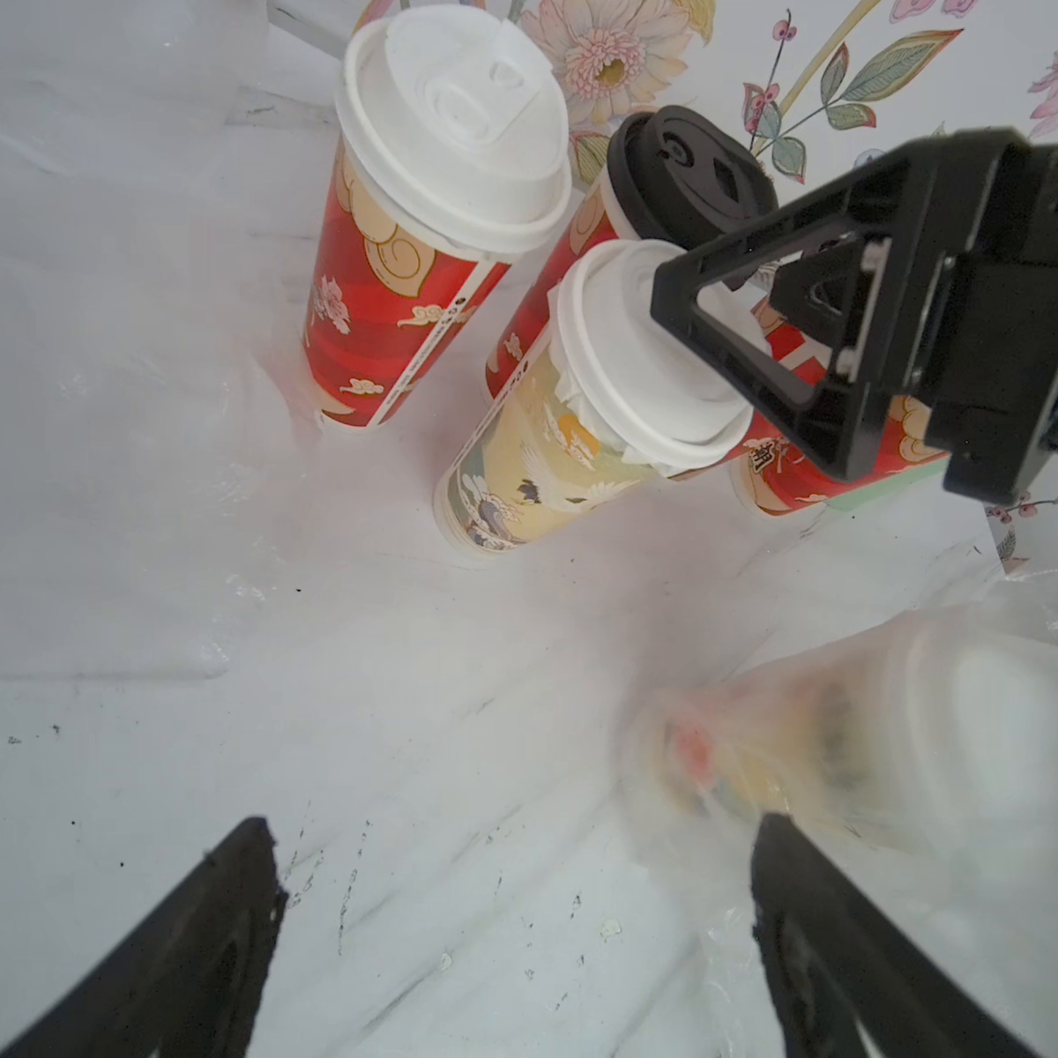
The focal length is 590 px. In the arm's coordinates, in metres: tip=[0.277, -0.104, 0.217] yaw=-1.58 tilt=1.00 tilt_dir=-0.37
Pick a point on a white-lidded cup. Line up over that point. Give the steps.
White-lidded cup: pixel (616, 413)
Spot straight below the gripper: (287, 826)
Gap right in the image ≈ 0.057 m
Gap up in the image ≈ 0.118 m
Image right, in the arm's axes = (cos(yaw), sin(yaw)) = (cos(-1.58), sin(-1.58)) = (-0.009, -1.000)
Image up, in the arm's axes = (-sin(yaw), cos(yaw)) = (1.000, -0.009)
Move = gap right * image right + gap up * image up = 0.057 * (-0.009, -1.000) + 0.118 * (1.000, -0.009) = (0.117, -0.058) m
Goal = tip + move = (0.277, -0.104) + (0.117, -0.058) = (0.394, -0.162) m
Length of the move = sqrt(0.117^2 + (-0.058)^2) = 0.131 m
Lined up already (within 0.02 m)? 0.131 >= 0.02, so no
